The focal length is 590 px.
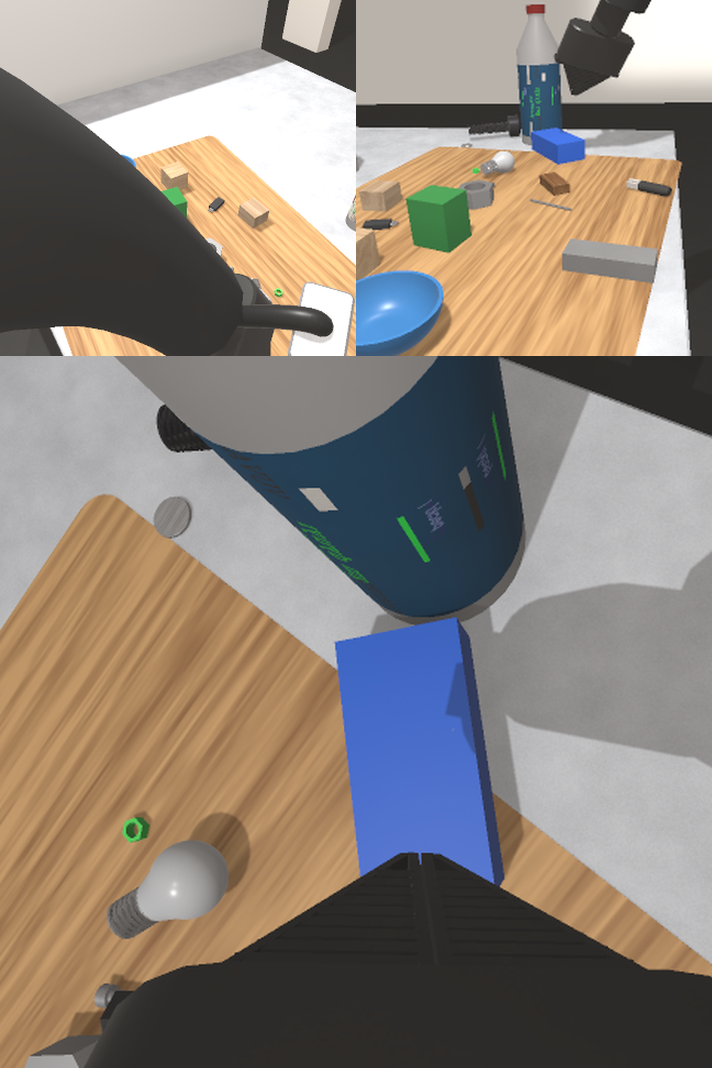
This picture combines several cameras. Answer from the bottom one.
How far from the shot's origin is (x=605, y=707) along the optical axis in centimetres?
20.9

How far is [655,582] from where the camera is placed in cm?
20.8

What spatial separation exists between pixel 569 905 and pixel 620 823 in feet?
0.11

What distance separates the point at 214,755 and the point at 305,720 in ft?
0.15

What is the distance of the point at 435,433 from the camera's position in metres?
0.12

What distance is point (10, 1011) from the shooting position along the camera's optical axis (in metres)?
0.28

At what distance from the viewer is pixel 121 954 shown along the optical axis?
266mm

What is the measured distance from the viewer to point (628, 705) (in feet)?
0.68

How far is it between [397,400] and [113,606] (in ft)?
0.73

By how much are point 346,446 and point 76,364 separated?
284mm

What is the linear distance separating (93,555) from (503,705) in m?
0.21

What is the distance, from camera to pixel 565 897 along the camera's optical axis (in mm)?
206

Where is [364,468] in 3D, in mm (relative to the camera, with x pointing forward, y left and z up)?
(119, -2, 49)

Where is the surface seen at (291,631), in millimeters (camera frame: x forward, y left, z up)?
(256, 28, 35)

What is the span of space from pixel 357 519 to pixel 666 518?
0.445 feet

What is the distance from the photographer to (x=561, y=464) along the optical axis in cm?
22.4

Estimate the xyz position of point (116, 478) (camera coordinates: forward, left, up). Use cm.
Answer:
(29.9, 11.8, 11.6)

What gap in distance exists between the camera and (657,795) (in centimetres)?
20.0
